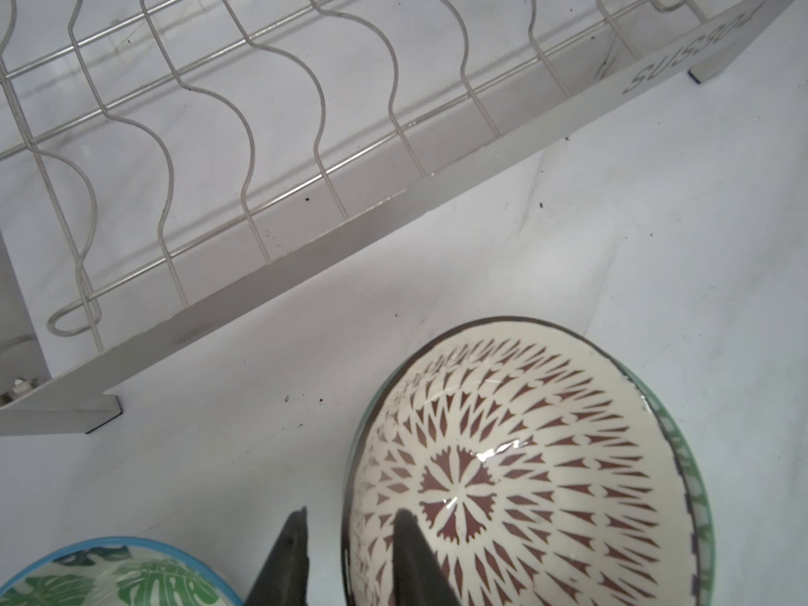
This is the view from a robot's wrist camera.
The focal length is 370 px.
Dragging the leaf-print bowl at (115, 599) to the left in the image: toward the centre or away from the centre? away from the centre
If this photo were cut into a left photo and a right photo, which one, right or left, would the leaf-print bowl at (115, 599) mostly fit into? left
